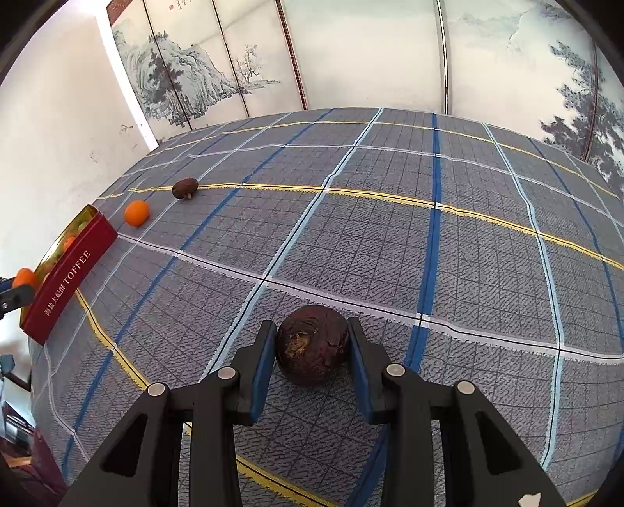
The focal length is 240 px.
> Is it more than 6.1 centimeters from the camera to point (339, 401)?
yep
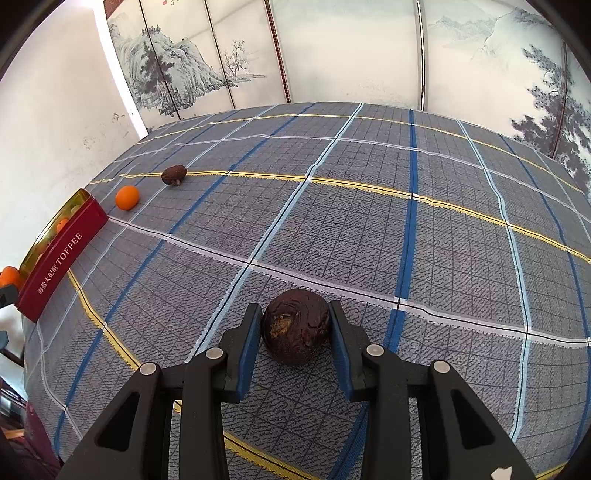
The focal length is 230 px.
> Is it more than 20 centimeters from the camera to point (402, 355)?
nope
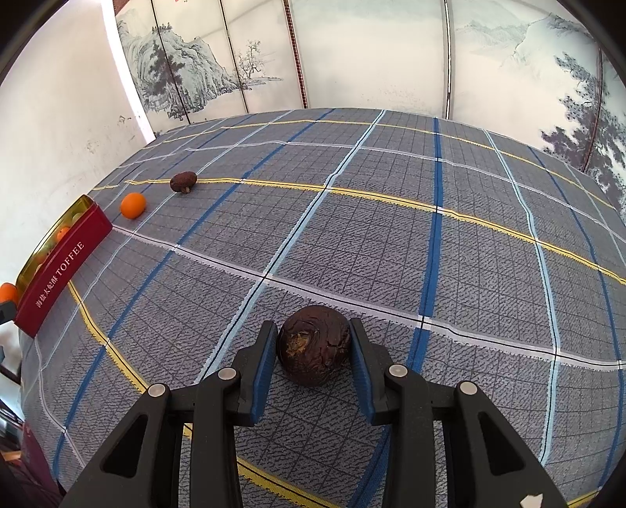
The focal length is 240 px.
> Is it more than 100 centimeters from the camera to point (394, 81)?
nope
